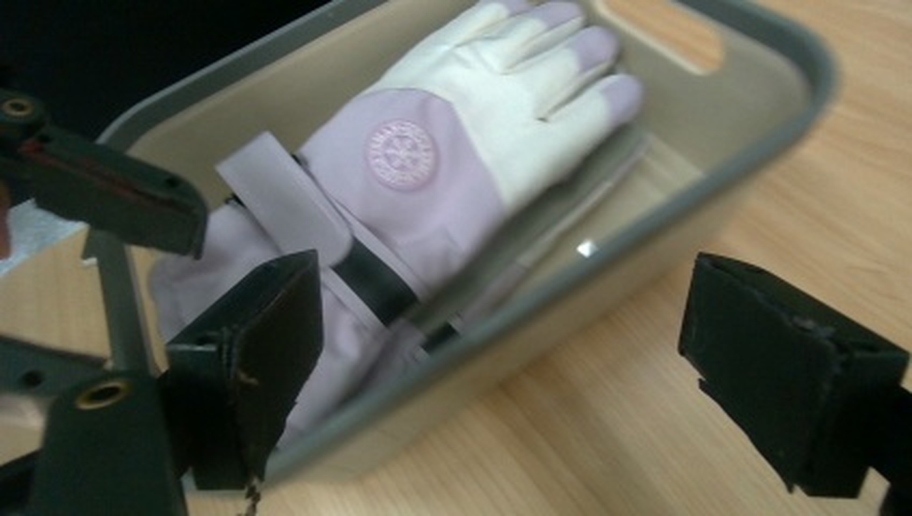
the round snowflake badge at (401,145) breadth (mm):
27
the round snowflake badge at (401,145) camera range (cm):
19.1
